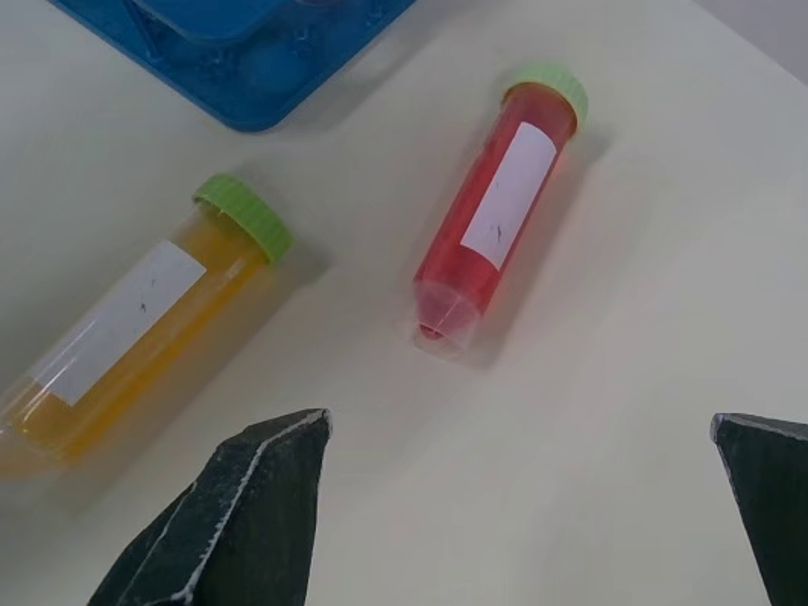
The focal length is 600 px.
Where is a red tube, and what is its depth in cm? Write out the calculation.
Position in the image: (474, 243)
Endpoints: (462, 187), (526, 220)
Apparent size = sqrt((526 - 462)^2 + (220 - 187)^2) = 72 px
Physical size ≈ 2.7 cm
Depth = focal length * physical size / apparent size = 600 * 2.7 / 72 = 22.5 cm
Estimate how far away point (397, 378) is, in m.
0.219
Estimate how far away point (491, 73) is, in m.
0.266
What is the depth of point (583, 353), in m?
0.231
